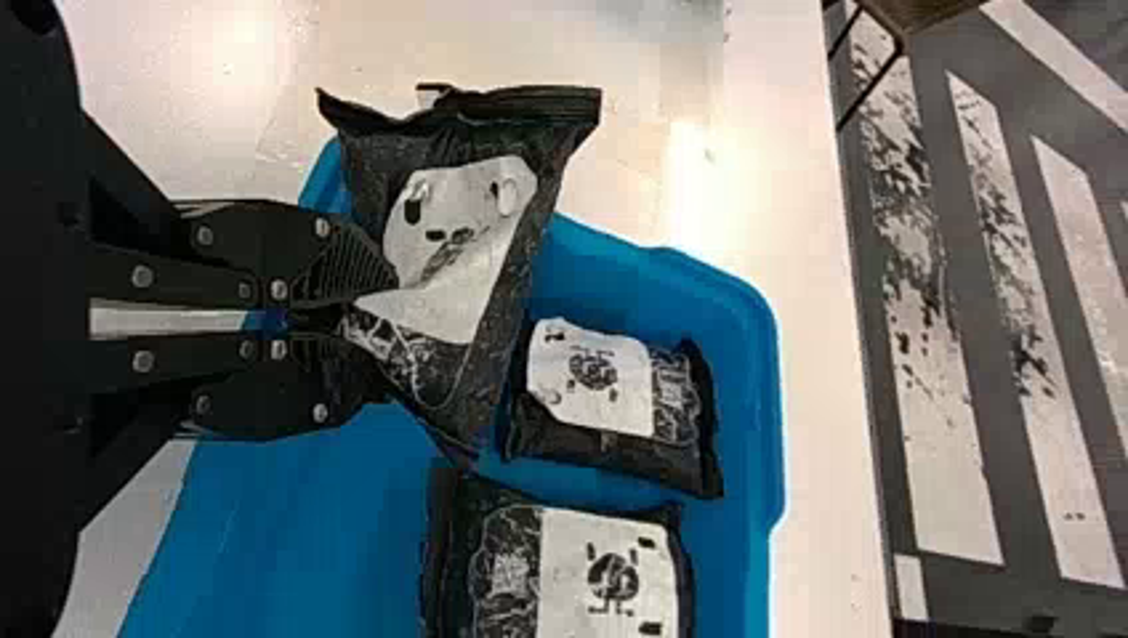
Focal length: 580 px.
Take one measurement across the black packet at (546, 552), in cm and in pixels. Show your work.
Physical span ≈ 12.3 cm
Opposite edges: (424, 552), (685, 552)
Apparent span = 685 − 424 = 261 px
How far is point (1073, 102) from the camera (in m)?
3.547
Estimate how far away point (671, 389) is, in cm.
30.0
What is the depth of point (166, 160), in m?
0.264
